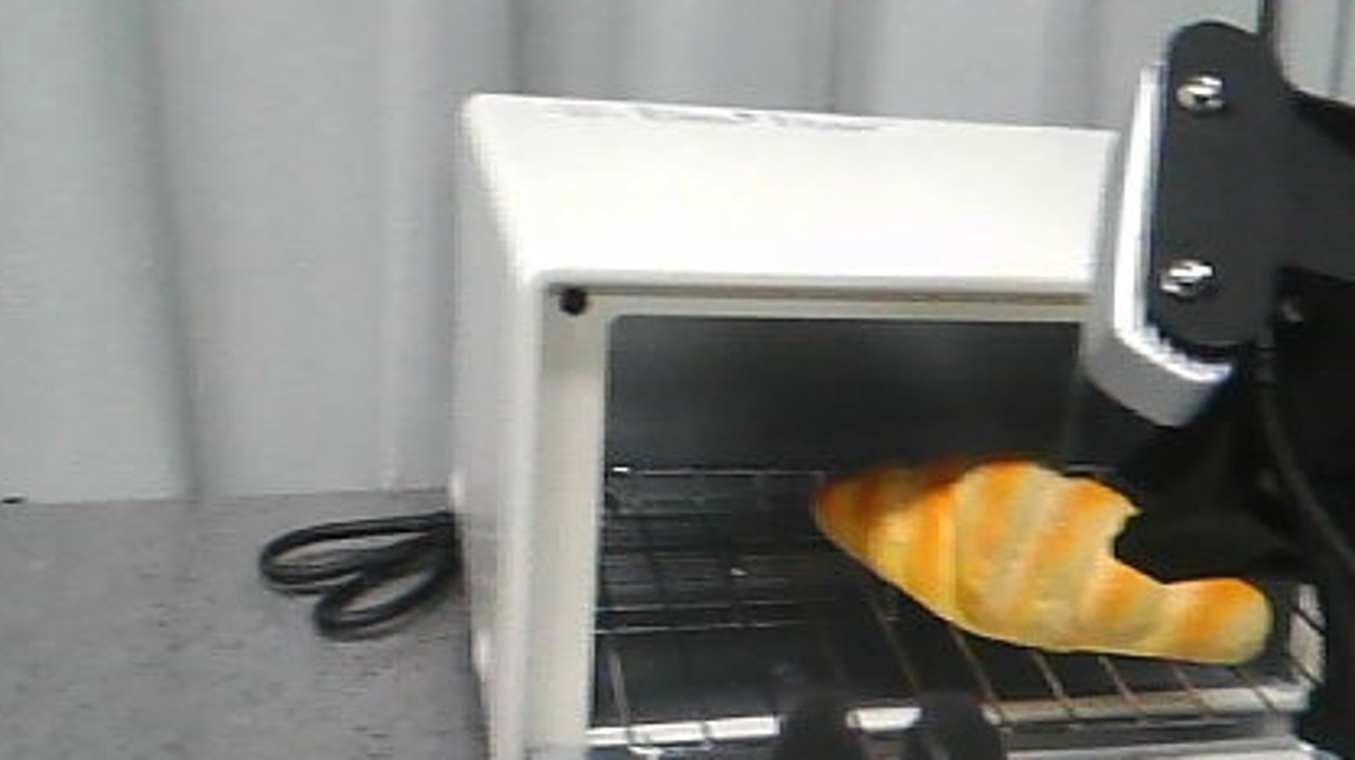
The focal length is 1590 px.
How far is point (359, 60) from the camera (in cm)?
67.2
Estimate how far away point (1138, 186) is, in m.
0.297
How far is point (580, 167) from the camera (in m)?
0.519
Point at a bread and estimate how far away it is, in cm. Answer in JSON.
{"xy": [999, 544], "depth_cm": 51.0}
